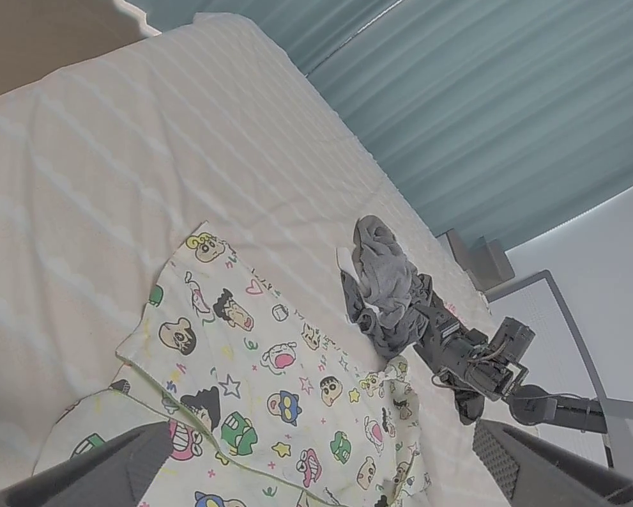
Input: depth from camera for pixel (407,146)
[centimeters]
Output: Roughly 161.9 cm from the viewpoint.
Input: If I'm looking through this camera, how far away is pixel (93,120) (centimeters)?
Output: 36.2 cm from the camera.
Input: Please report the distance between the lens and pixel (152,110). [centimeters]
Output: Approximately 45.4 cm.
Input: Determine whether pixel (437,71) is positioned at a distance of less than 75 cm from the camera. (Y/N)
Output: N
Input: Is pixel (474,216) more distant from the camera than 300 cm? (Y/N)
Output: N
